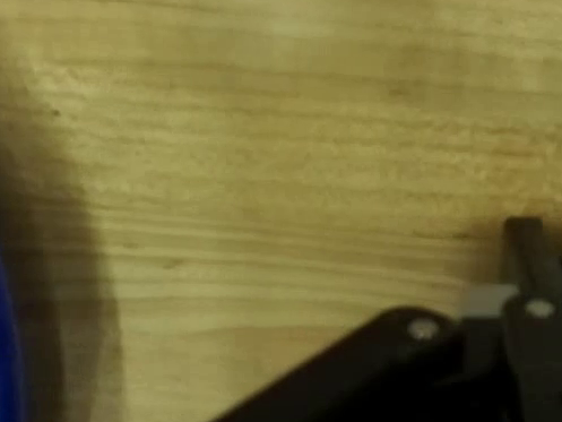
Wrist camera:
The camera is separated from pixel (149, 83) by 7 inches.
Along the camera's viewing axis, pixel (430, 123) is 7 inches out.
In the real scene, pixel (149, 83) and pixel (435, 101) are separated by 2 inches, point to point.
The estimated distance from pixel (43, 278) to pixel (460, 7) is 4 inches.
Pixel (243, 40) appears at a camera distance of 7 inches.
The image puts pixel (435, 101) at a depth of 7 inches.
Pixel (460, 7) has a depth from the camera of 7 inches.
The depth of pixel (43, 278) is 7 inches.
